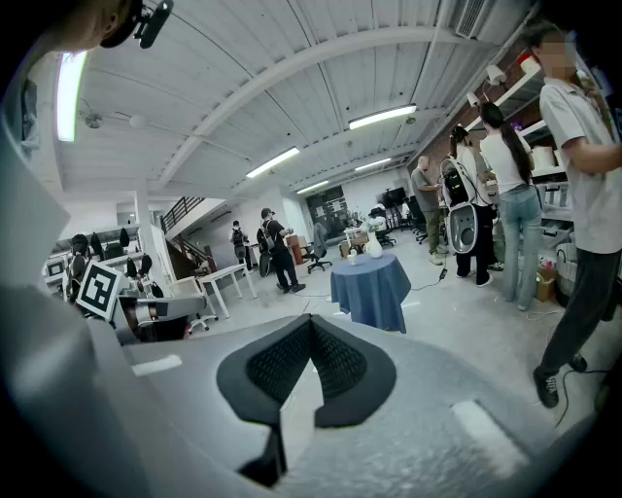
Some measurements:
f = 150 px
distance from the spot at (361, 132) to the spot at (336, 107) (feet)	3.1
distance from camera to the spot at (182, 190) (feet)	8.5
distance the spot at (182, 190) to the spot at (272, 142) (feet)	7.6
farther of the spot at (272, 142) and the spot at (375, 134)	spot at (375, 134)
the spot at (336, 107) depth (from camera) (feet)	6.3
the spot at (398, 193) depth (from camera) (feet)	16.2
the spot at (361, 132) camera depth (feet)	8.6
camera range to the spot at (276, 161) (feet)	8.3
